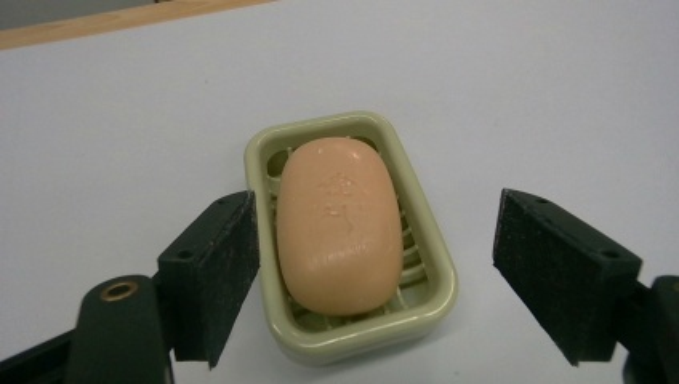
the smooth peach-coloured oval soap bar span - 8.3 centimetres
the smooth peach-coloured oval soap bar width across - 5.4 centimetres
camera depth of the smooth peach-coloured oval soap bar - 15.0 centimetres
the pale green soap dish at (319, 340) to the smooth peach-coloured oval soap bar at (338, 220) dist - 4.9 centimetres
